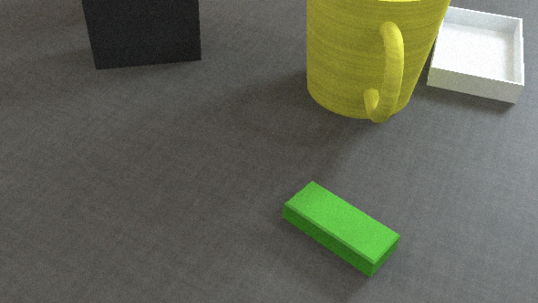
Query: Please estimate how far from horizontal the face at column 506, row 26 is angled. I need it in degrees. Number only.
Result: 90
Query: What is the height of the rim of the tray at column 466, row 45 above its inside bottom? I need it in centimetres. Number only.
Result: 1.4
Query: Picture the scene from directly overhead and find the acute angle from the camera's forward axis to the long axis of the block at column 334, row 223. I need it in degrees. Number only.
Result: 51
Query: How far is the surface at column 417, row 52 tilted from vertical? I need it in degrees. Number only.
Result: 6
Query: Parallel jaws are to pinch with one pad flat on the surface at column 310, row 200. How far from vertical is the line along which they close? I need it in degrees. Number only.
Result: 0
